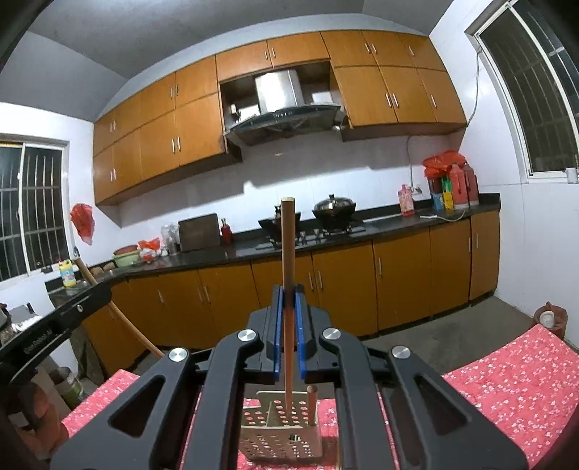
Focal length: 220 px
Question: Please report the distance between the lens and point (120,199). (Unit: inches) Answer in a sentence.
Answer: Point (120,199) lies at roughly 72.5in from the camera.

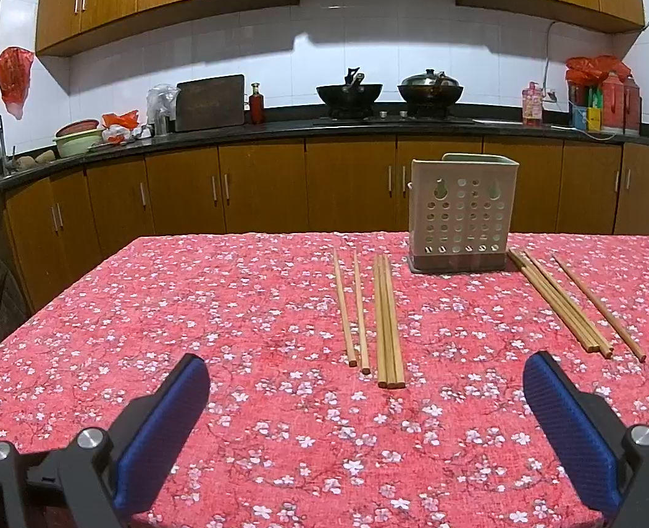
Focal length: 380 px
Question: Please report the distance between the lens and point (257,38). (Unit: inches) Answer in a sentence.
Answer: Point (257,38) lies at roughly 72.0in from the camera.

